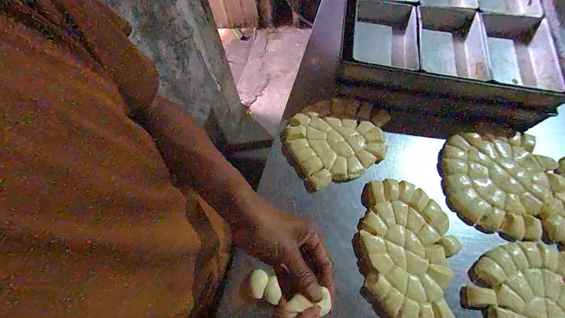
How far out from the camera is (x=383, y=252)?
0.443m

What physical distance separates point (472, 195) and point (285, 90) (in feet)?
4.621

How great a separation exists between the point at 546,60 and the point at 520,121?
0.149 metres

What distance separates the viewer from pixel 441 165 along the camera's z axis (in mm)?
512

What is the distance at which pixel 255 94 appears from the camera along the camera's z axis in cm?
177.4

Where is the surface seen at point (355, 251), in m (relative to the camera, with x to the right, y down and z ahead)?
(0.137, 0.173, 0.454)

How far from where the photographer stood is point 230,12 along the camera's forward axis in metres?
1.937

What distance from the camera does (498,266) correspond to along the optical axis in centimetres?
42.3

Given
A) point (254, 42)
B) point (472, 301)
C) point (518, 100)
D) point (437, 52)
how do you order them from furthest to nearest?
point (254, 42), point (437, 52), point (518, 100), point (472, 301)

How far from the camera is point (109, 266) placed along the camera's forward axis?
32.1 cm

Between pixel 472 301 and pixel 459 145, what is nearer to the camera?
pixel 472 301

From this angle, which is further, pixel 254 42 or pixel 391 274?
pixel 254 42

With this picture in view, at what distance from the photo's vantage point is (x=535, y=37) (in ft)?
1.798

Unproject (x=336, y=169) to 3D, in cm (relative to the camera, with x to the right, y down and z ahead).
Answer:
(11.5, 2.3, 51.0)

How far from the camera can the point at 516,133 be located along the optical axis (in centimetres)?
52.1

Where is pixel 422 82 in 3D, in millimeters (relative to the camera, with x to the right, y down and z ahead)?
(294, -161, 508)

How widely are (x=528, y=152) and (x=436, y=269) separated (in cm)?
33.8

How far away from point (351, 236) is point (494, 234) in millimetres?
266

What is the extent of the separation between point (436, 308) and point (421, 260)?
0.074 metres

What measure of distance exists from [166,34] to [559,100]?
108.7cm

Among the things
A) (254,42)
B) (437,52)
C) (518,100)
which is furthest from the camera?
(254,42)

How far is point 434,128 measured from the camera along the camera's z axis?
0.582 meters

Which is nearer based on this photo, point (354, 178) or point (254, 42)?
point (354, 178)
